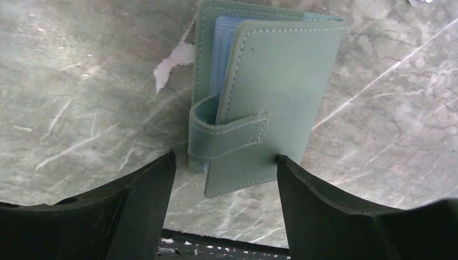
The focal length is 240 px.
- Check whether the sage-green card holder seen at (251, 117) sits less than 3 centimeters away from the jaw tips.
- no
